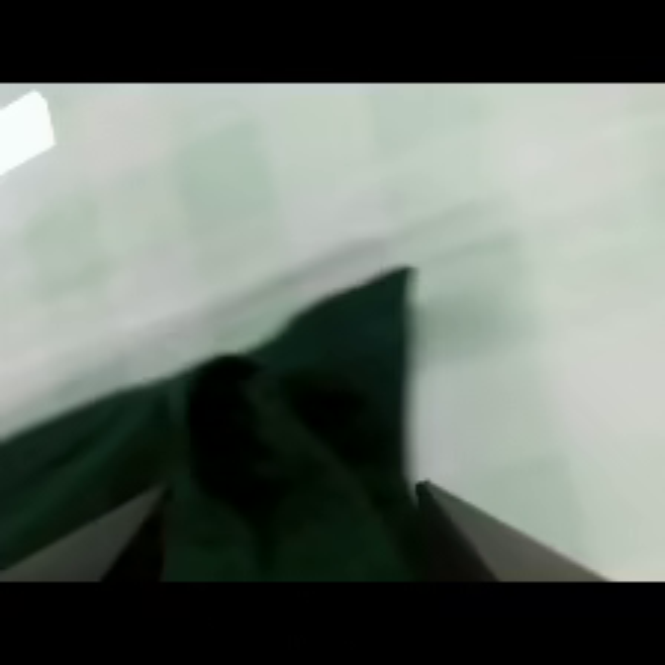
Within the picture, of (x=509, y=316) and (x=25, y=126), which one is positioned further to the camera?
(x=25, y=126)

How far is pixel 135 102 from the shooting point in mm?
271

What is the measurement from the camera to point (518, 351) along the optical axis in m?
0.22

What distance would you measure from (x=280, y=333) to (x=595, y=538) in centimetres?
12.7

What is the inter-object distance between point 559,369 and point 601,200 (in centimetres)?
5.4

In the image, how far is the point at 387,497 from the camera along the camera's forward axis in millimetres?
240

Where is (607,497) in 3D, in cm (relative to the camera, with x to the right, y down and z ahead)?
(10.2, 4.0, 21.8)

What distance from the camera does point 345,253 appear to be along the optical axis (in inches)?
9.58

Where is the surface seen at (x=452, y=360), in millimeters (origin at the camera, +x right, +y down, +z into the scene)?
(56, -3, 233)

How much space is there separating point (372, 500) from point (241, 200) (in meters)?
0.12

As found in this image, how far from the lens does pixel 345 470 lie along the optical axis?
245 millimetres

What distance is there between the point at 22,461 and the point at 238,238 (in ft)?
0.46

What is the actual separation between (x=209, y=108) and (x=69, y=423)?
141 millimetres

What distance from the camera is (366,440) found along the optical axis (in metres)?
0.24

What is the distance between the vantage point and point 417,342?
236 millimetres

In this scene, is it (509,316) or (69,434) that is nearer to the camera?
(509,316)

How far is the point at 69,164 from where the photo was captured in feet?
0.94

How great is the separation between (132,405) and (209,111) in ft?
0.39

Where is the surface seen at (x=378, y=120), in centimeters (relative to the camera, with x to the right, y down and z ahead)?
(3.1, -8.6, 23.5)

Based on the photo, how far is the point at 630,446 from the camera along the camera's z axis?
0.21m

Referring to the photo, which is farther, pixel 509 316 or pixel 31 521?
pixel 31 521
